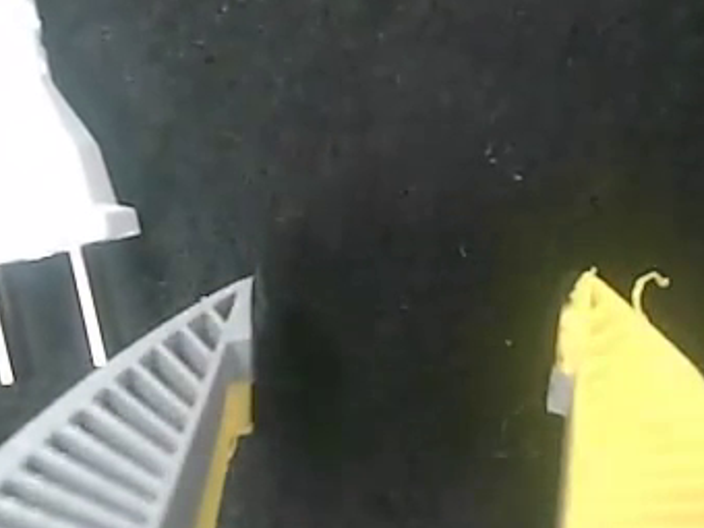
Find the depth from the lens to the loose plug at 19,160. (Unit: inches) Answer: 4.5 in
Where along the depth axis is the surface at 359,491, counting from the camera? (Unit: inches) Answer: 5.2 in
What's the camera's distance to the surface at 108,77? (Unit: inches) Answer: 4.9 in
